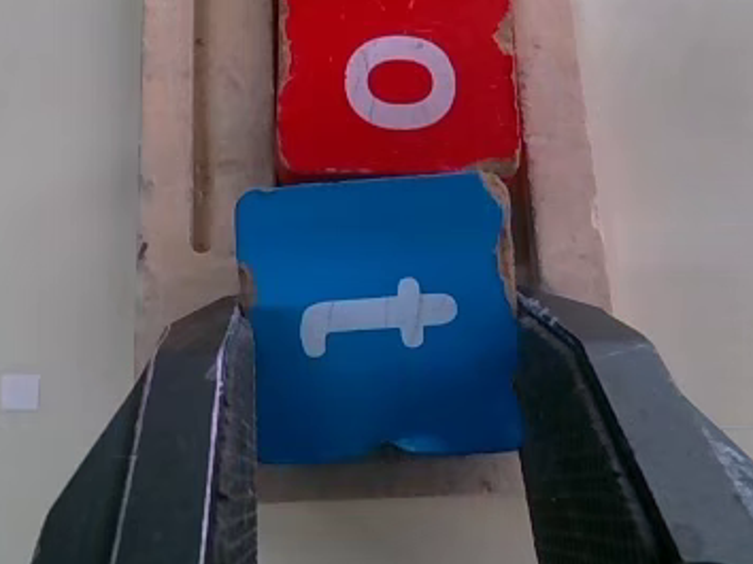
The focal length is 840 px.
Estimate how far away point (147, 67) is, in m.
0.119
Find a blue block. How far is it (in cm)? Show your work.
Pixel: (377, 296)
Endpoints: (369, 182), (387, 443)
Apparent size = √((387 - 369)² + (443 - 182)²) = 262 px
True size ≈ 2.9 cm
Distance from the camera = focal length · true size / apparent size = 840 · 2.9 / 262 = 9.3 cm
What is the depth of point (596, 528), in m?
0.068
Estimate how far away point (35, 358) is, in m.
0.114
